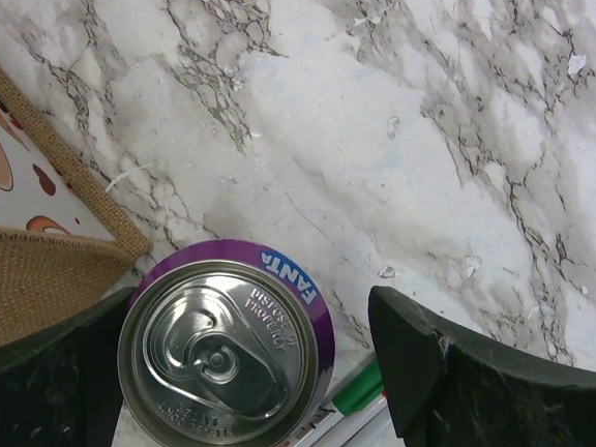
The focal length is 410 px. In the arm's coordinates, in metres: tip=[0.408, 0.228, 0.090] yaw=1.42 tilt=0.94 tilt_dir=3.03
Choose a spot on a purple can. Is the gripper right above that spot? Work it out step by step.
Purple can: pixel (225, 356)
Going straight down, the gripper lands at: (254, 294)
Offset right in the picture ≈ -0.005 m
Offset up in the picture ≈ -0.014 m
Picture right, in the arm's axes = (cos(yaw), sin(yaw)) = (cos(1.42), sin(1.42)) = (0.150, 0.989)
Picture up, in the arm's axes = (-sin(yaw), cos(yaw)) = (-0.989, 0.150)
Move = offset right · picture right + offset up · picture up = -0.005 · (0.150, 0.989) + (-0.014) · (-0.989, 0.150) = (0.013, -0.007) m
Target = tip + move = (0.408, 0.228) + (0.013, -0.007) = (0.421, 0.221) m
Length of the move = √(0.013² + (-0.007)²) = 0.015 m
Lined up (within 0.02 m)? 0.015 < 0.02, so yes
